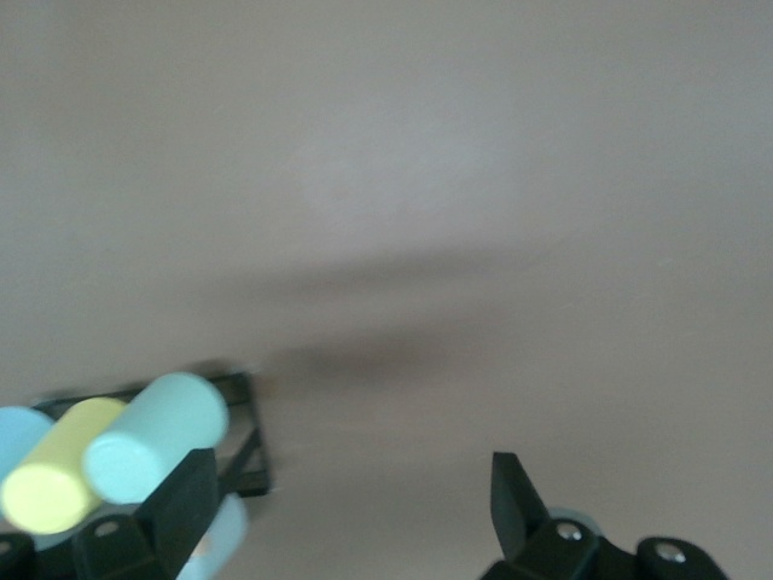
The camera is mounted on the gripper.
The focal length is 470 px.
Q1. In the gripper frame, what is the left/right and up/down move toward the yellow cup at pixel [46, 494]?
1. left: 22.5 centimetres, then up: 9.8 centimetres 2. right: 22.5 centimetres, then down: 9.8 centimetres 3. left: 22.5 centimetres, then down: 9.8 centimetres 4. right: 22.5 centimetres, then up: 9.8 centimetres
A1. 3

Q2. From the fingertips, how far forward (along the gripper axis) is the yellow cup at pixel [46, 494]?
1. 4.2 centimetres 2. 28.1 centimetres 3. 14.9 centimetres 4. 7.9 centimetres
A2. 3

